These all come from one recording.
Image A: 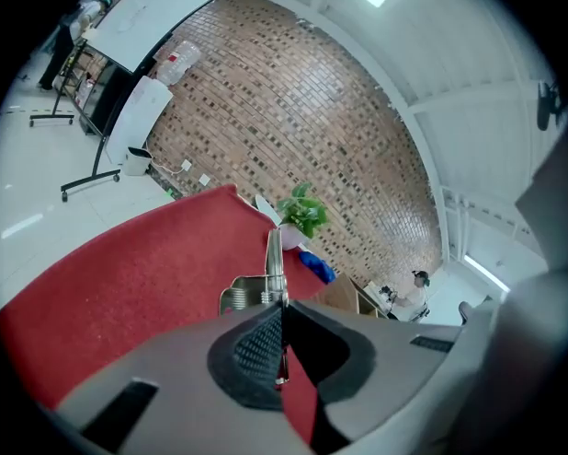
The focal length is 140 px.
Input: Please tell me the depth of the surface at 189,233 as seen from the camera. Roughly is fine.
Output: 23 cm
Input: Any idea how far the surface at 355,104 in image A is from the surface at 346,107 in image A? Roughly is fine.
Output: 15 cm
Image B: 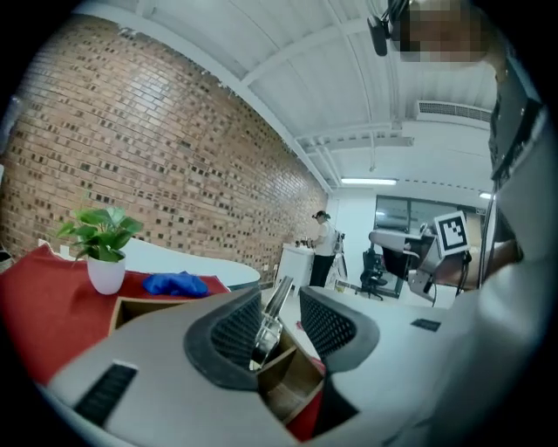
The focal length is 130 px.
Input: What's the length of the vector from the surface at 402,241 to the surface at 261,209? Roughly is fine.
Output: 192 cm
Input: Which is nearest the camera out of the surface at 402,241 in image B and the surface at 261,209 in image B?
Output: the surface at 402,241 in image B
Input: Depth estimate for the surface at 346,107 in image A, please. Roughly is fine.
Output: 115 cm
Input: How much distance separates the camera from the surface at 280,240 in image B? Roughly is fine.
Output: 252 cm
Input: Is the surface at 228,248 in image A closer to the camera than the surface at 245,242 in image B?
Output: yes
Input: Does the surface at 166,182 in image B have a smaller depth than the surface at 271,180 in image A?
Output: yes
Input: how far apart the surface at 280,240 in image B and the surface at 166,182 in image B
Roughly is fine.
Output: 201 cm
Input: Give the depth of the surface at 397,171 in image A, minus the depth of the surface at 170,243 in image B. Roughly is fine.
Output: 37 cm
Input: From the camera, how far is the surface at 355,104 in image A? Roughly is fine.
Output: 113 cm
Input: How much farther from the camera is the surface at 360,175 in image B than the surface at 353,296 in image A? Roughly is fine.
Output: 328 cm
